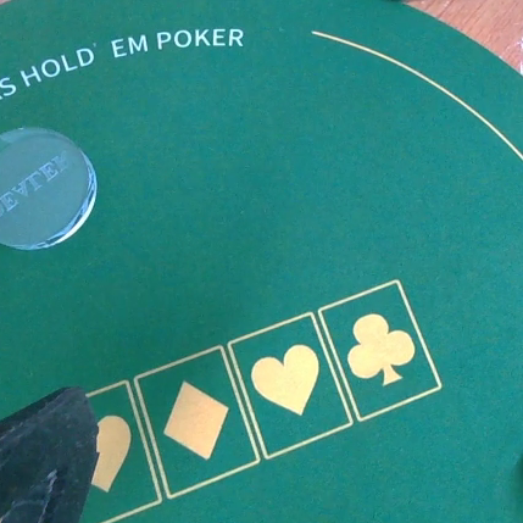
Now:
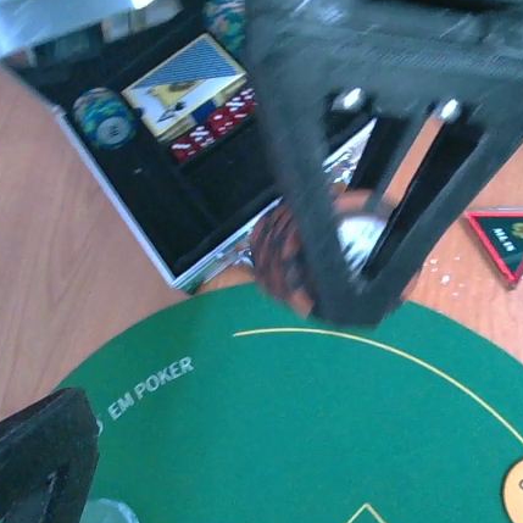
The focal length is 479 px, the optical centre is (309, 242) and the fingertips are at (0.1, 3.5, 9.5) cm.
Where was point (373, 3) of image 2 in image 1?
out of view
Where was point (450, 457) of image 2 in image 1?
[515, 272]
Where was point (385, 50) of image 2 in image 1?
out of view
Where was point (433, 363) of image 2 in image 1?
out of view
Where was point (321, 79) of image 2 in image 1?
out of view
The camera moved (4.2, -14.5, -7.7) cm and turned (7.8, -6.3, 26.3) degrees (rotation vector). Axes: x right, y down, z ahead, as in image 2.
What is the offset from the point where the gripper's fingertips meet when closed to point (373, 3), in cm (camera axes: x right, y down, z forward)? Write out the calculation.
Same point in image 1: out of view, so can't triangulate
Estimated depth ~ 9.3 cm
Right of the camera = (x - centre x) * depth / focal length = (373 - 309) * 9.3 / 479 = 1.2 cm
Down from the camera = (y - centre y) * depth / focal length = (3 - 242) * 9.3 / 479 = -4.6 cm
From the fingertips = (right, down, depth) - fingertips = (1.2, -4.6, 9.3) - (0.1, 3.5, 9.5) = (1.1, -8.1, -0.2) cm
Would closing now pinch that exact spot? no
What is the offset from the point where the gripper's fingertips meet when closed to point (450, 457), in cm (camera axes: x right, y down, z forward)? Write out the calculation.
Same point in image 1: (515, 272)
Lens distortion: small
Without the rotation = (515, 272) rotated by (-7.8, 6.3, -26.3) degrees = (587, 226)
Shift in y = 226 - 457 = -231 px
Pixels from centre = 226 - 242 = -16 px
Depth = (focal length * move down - pixels from centre * move ahead) / shift = (479 * (-14.5) - (-16) * (-7.7)) / (-231) = (-6945.5 - 123.2) / (-231) = -7068.7 / (-231) = 30.6 cm
Right of the camera ~ 9.1 cm
Down from the camera ~ 13.9 cm
From the fingertips = (right, down, depth) - fingertips = (9.1, 13.9, 30.6) - (0.1, 3.5, 9.5) = (9.0, 10.4, 21.1) cm
Would closing now pinch that exact spot? no
